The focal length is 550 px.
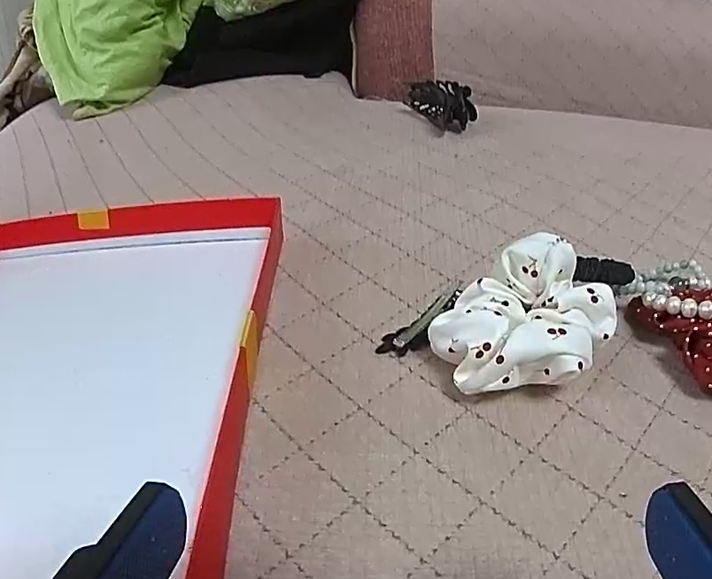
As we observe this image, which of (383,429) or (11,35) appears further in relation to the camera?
(11,35)

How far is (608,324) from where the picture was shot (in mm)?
243

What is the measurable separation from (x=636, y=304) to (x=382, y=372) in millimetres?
146

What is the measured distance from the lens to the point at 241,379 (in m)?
0.220

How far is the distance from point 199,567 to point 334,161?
377 millimetres

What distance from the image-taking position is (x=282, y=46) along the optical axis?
0.687 metres

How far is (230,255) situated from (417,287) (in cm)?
11.8

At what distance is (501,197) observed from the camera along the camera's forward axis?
0.400 metres

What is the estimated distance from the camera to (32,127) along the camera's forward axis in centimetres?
63.0

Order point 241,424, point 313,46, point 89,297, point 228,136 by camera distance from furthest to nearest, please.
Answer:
point 313,46
point 228,136
point 89,297
point 241,424

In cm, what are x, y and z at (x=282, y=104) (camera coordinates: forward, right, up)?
(59.6, -8.6, 21.1)

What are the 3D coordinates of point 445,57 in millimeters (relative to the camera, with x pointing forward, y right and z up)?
(627, 105, 290)

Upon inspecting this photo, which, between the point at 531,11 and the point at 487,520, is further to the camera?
the point at 531,11

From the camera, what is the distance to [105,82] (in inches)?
23.63

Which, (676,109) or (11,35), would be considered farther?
(11,35)

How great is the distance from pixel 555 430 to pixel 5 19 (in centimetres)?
130.5

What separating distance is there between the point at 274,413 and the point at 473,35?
55.6 centimetres

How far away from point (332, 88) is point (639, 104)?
40.1cm

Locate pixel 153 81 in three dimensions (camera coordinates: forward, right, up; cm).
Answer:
(65.6, -27.4, 27.9)

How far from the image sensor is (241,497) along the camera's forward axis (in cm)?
19.7

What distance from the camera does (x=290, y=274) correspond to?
1.070 ft

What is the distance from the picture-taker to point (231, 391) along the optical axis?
202 mm

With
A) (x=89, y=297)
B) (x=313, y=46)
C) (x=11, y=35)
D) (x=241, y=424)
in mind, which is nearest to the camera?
(x=241, y=424)
